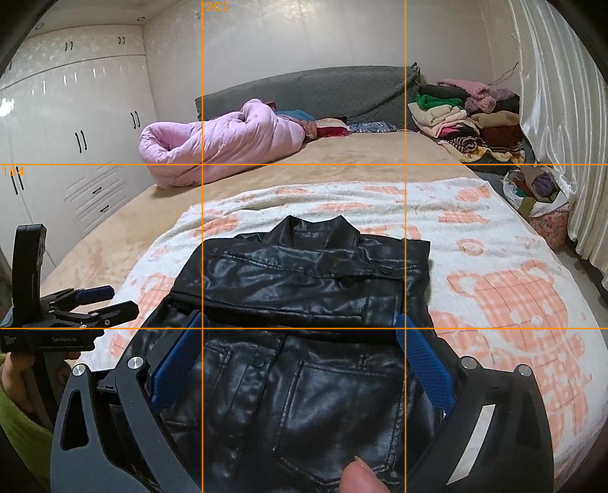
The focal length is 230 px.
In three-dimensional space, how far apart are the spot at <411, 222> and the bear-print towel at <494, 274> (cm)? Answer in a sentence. The segment joining the spot at <411, 222> and the bear-print towel at <494, 274> has a length of 22.7 cm.
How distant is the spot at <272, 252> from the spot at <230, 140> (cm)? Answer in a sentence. In the real scene, the spot at <230, 140> and the spot at <272, 252> are separated by 82.4 cm, point to point.
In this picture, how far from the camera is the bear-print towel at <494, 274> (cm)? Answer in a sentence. From the lens, the bear-print towel at <494, 274> is about 31.7 cm away.
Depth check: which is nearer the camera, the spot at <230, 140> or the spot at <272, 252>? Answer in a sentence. Between the spot at <230, 140> and the spot at <272, 252>, the one that comes first in depth is the spot at <272, 252>.
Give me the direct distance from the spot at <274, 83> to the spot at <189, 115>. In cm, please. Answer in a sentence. The vector from the spot at <274, 83> to the spot at <189, 115> has a length of 109.4 cm.
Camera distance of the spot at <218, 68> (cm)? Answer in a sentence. From the viewpoint of this photo, the spot at <218, 68> is 177.3 cm away.
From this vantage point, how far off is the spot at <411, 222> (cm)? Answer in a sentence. The spot at <411, 222> sits 49.1 cm from the camera.
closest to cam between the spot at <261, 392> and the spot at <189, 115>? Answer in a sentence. Of the spot at <189, 115> and the spot at <261, 392>, the one nearer the lens is the spot at <261, 392>.
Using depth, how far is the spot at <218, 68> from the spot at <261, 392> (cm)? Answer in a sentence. The direct distance between the spot at <218, 68> and the spot at <261, 392> works out to 269.9 cm.
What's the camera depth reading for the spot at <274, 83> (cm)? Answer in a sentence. As far as I can tell, the spot at <274, 83> is 172.5 cm from the camera.
